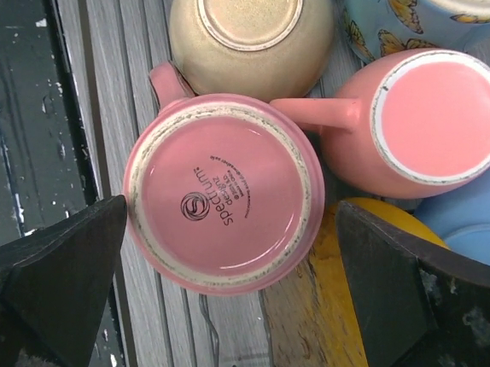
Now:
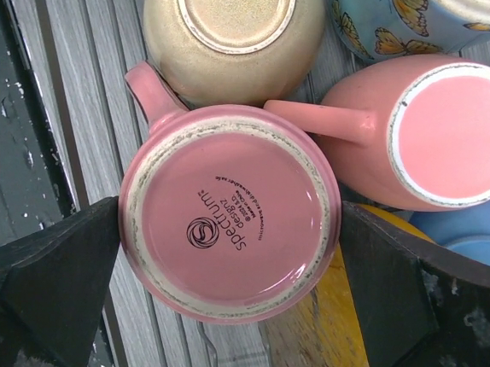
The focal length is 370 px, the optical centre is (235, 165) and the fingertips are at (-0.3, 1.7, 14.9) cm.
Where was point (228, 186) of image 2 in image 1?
[221, 165]
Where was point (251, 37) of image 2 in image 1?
[261, 37]
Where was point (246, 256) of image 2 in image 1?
[233, 230]
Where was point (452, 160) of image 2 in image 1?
[434, 140]
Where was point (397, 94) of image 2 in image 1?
[379, 80]
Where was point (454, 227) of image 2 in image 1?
[455, 217]
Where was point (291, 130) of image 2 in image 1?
[279, 117]
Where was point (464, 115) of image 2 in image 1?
[444, 98]
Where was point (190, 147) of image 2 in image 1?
[189, 127]
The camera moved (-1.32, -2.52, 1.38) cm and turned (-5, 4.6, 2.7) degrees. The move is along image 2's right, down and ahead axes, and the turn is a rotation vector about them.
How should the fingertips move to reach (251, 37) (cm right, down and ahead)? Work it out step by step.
Same point in image 1: (261, 37)
Lens distortion: small
With the camera's turn undone = (261, 37) rotated by (5, -4.6, -2.7) degrees = (225, -1)
Shift in y = -1 - 37 = -38 px
Pixels from centre = -1 - 165 = -166 px
Depth = (focal length × move down - pixels from centre × move ahead) / shift = (370 × (-2.52) - (-166) × 1.38) / (-38) = (-932.4 - (-229.08)) / (-38) = -703.32 / (-38) = 18.5 cm
Right of the camera = (x - centre x) × depth / focal length = (251 - 235) × 18.5 / 370 = 0.8 cm
Down from the camera = (y - centre y) × depth / focal length = (37 - 165) × 18.5 / 370 = -6.4 cm
Offset = (right, down, depth) - fingertips = (0.8, -6.4, 18.5) - (-0.3, 1.7, 14.9) = (1.1, -8.1, 3.6) cm
Would the fingertips close on that exact spot? no
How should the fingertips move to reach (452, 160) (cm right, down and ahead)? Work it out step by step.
Same point in image 1: (434, 140)
Lens distortion: small
With the camera's turn undone = (434, 140) rotated by (5, -4.6, -2.7) degrees = (397, 100)
Shift in y = 100 - 160 = -60 px
Pixels from centre = 100 - 165 = -65 px
Depth = (focal length × move down - pixels from centre × move ahead) / shift = (370 × (-2.52) - (-65) × 1.38) / (-60) = (-932.4 - (-89.7)) / (-60) = -842.7 / (-60) = 14.0 cm
Right of the camera = (x - centre x) × depth / focal length = (452 - 235) × 14.0 / 370 = 8.2 cm
Down from the camera = (y - centre y) × depth / focal length = (160 - 165) × 14.0 / 370 = -0.2 cm
Offset = (right, down, depth) - fingertips = (8.2, -0.2, 14.0) - (-0.3, 1.7, 14.9) = (8.5, -1.9, -0.9) cm
Would the fingertips close on that exact spot? no
